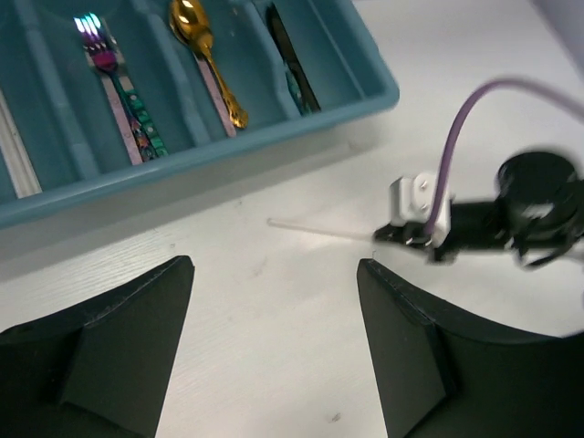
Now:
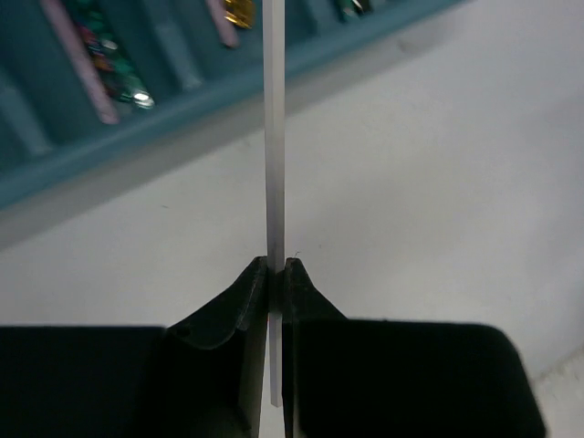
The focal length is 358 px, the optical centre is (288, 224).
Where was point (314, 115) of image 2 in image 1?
[289, 187]
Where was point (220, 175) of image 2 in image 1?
[216, 227]
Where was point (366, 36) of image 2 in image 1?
[320, 121]
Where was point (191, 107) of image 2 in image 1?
[202, 155]
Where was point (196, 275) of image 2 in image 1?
[190, 309]
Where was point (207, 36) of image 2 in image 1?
[212, 130]
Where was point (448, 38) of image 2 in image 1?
[382, 141]
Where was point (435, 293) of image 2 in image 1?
hidden
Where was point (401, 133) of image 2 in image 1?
[357, 202]
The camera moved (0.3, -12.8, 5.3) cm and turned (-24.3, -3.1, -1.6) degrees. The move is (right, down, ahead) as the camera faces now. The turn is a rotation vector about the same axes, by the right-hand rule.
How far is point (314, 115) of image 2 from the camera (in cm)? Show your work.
Same point in image 1: (289, 187)
Lens distortion: small
With the camera's turn undone = (289, 187) rotated by (24.3, 3.1, 1.6) degrees = (314, 16)
Parallax in y = 16 - 115 = -99 px
Pixels from centre = 16 - 224 = -208 px
Depth = (focal length · move down - pixels from centre · move ahead) / parallax = (358 · (-12.8) - (-208) · 5.3) / (-99) = (-4582.4 - (-1102.4)) / (-99) = -3480 / (-99) = 35.2 cm
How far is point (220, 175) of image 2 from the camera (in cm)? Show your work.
Same point in image 1: (216, 227)
Lens distortion: small
With the camera's turn undone = (216, 227) rotated by (24.3, 3.1, 1.6) degrees = (233, 65)
Parallax in y = 65 - 175 = -110 px
Pixels from centre = 65 - 224 = -159 px
Depth = (focal length · move down - pixels from centre · move ahead) / parallax = (358 · (-12.8) - (-159) · 5.3) / (-110) = (-4582.4 - (-842.7)) / (-110) = -3739.7 / (-110) = 34.0 cm
